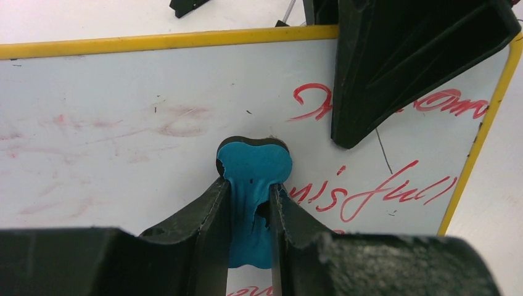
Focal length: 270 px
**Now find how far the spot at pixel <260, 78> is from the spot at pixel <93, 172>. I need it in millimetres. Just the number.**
105

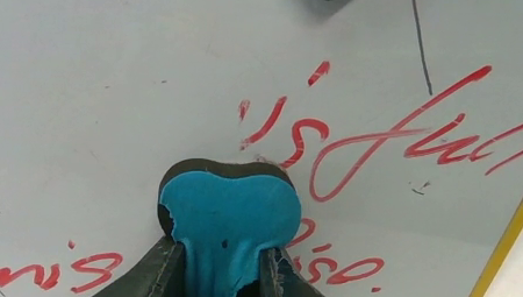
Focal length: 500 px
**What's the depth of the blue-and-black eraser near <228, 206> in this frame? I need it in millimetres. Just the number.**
124

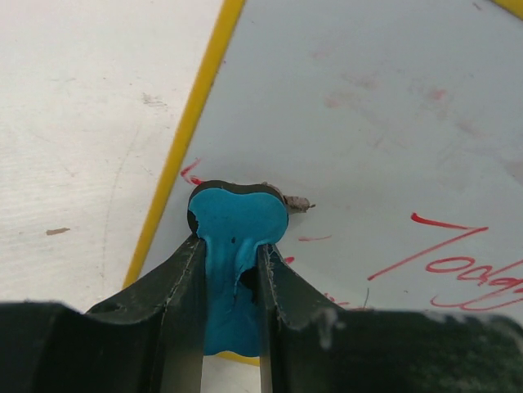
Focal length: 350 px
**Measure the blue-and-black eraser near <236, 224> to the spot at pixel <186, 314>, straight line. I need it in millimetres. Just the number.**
42

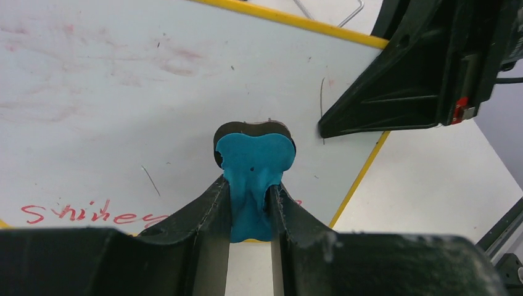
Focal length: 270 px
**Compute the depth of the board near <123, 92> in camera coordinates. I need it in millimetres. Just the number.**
171

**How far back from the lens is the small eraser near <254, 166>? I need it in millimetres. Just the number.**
124

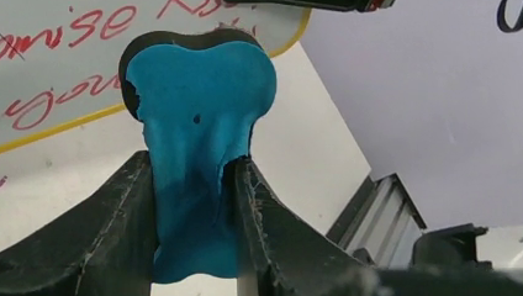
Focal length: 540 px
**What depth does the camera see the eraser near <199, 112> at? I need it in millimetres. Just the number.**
130

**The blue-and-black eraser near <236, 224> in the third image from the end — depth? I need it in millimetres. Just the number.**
126

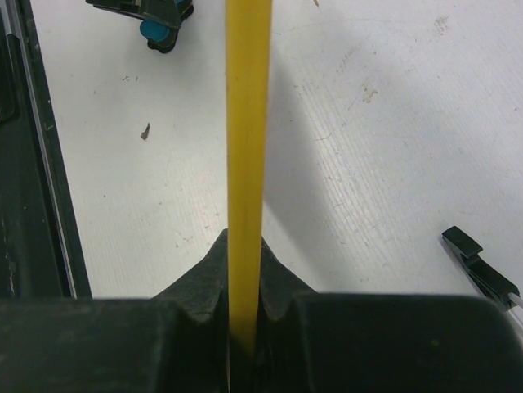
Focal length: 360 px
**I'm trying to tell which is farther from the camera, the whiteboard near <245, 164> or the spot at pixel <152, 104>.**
spot at pixel <152, 104>

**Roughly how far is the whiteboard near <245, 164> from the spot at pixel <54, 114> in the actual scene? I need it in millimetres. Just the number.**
470

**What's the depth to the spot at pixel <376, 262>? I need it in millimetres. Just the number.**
320

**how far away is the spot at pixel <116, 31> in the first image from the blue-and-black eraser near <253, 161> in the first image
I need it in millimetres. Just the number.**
365

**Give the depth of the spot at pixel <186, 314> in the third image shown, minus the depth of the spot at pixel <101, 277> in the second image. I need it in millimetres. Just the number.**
-56

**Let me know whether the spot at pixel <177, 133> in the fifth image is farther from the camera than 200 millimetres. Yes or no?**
no

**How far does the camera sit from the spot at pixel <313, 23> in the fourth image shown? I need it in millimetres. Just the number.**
163

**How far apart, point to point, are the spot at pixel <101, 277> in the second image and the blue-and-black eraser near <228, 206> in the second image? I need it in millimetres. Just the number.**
53

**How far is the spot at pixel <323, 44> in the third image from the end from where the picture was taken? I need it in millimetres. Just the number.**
171

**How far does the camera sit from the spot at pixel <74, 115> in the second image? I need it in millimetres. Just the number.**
117

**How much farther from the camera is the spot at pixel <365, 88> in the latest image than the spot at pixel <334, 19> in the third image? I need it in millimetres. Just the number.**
246

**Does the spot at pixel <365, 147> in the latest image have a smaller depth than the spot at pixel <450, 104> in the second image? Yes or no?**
no

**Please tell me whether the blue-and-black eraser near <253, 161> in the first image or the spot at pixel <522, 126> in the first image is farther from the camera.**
spot at pixel <522, 126> in the first image

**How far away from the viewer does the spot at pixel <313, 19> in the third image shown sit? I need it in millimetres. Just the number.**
109

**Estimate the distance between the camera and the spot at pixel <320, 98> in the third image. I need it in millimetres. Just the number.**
122

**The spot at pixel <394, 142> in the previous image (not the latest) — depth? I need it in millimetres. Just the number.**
787

